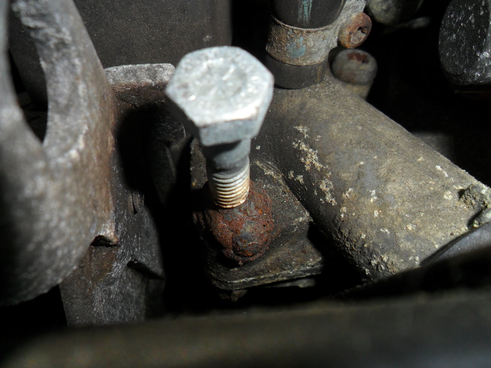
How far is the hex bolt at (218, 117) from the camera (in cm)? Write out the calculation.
Edges: (183, 56), (246, 198)
Physical size ≈ 2.7 cm
Size in pixels = √((246 − 183)² + (198 − 56)²) = 155 px
Focal length ≈ 380 px
Distance from the camera = focal length × physical size ÷ size in pixels = 380 × 2.7 ÷ 155 = 6.6 cm
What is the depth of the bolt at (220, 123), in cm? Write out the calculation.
Edges: (183, 56), (247, 197)
Physical size ≈ 2.7 cm
Size in pixels = √((247 − 183)² + (197 − 56)²) = 155 px
Distance from the camera = focal length × physical size ÷ size in pixels = 380 × 2.7 ÷ 155 = 6.6 cm
